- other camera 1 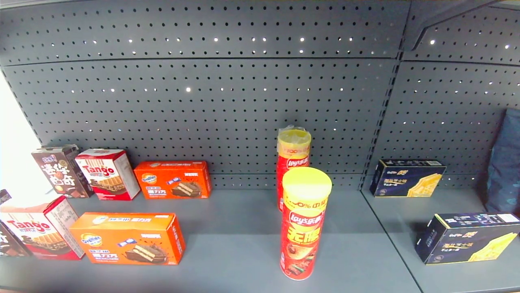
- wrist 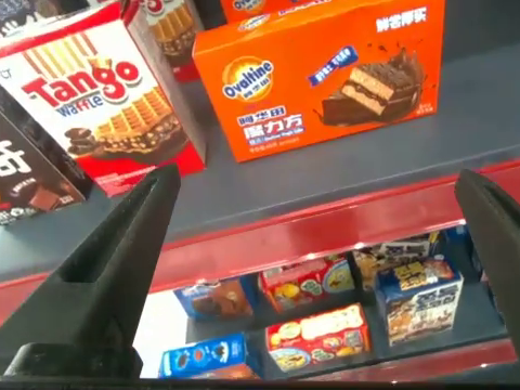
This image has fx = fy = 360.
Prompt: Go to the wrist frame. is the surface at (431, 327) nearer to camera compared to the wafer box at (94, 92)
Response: No

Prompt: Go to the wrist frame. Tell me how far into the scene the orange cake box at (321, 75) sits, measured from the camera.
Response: About 258 mm

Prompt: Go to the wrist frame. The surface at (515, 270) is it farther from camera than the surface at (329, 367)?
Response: No

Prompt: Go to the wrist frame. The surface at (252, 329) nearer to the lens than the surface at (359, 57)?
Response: No

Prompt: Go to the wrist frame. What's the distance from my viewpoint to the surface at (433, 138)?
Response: About 263 mm

